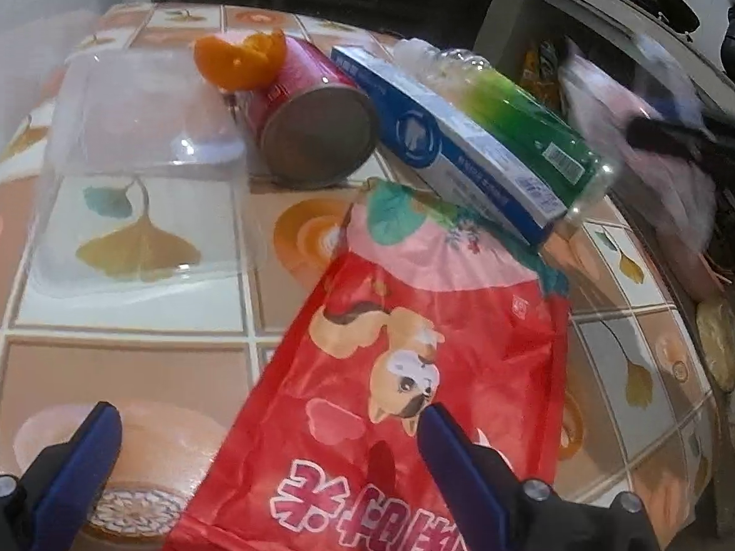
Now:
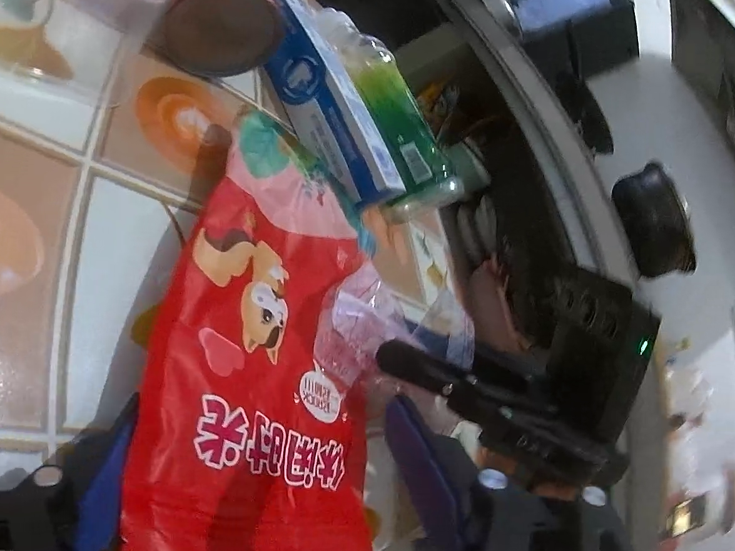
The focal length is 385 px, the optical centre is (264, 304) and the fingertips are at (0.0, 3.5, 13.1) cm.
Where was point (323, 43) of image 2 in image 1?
[417, 88]
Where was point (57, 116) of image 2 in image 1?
[204, 304]
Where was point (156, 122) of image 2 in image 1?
[303, 262]
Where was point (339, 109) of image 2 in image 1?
[468, 155]
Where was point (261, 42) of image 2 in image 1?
[360, 129]
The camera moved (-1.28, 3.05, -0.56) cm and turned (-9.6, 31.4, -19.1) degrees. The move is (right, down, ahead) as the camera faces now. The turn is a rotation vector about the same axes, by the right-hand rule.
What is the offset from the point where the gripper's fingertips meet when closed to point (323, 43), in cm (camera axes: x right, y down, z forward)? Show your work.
Same point in image 1: (417, 88)
Lens distortion: too large to triangulate
Depth ≈ 23.7 cm
Right of the camera ≈ 4.4 cm
Down from the camera ≈ -19.5 cm
Offset = (right, down, depth) − fingertips = (4.4, -19.5, 23.7) − (0.0, 3.5, 13.1) = (4.4, -23.0, 10.6) cm
Would the fingertips close on that exact spot? no
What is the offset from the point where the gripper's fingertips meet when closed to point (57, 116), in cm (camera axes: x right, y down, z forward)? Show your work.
Same point in image 1: (204, 304)
Lens distortion: too large to triangulate
Depth ≈ 12.3 cm
Right of the camera ≈ -8.2 cm
Down from the camera ≈ -7.5 cm
Offset = (right, down, depth) − fingertips = (-8.2, -7.5, 12.3) − (0.0, 3.5, 13.1) = (-8.2, -11.0, -0.8) cm
Would the fingertips close on that exact spot? no
